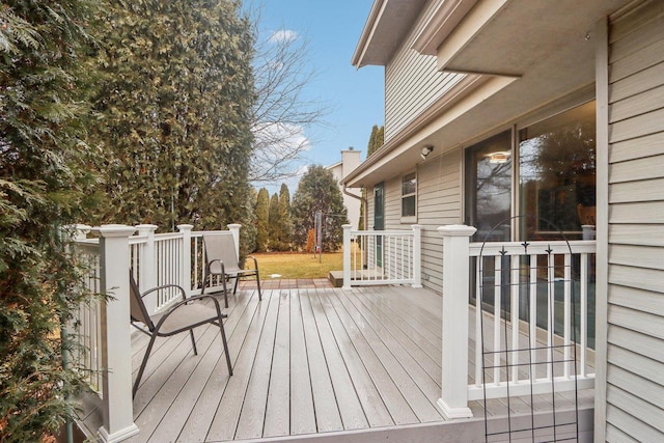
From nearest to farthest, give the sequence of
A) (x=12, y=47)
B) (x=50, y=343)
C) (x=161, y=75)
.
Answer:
(x=12, y=47) < (x=50, y=343) < (x=161, y=75)

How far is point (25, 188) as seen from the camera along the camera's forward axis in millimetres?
1248

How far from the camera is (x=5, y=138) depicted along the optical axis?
4.02 ft

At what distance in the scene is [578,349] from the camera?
2.62m

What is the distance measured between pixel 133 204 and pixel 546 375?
5001 mm

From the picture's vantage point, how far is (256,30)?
302 inches

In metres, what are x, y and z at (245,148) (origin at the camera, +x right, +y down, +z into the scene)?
(-1.44, -1.21, 5.33)

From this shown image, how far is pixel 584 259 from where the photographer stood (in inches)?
80.7

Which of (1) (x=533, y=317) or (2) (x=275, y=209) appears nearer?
(1) (x=533, y=317)

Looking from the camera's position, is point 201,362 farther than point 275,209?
No

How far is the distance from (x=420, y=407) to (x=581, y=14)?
7.82 feet

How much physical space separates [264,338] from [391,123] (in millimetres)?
6178

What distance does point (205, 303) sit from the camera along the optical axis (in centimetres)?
437

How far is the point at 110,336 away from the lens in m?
1.70

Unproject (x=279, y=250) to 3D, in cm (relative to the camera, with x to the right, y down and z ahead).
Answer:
(-231, 128, 1414)

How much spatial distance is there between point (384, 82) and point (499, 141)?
5.52 metres

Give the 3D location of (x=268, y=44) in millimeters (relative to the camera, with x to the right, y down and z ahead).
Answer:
(-1617, -4495, 8125)

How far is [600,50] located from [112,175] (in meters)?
5.25

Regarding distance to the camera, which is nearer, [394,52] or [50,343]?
[50,343]

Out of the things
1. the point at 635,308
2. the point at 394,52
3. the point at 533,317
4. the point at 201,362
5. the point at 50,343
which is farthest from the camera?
the point at 394,52

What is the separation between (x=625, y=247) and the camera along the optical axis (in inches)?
67.7

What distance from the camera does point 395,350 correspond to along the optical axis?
9.14ft

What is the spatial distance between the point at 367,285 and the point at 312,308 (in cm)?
159
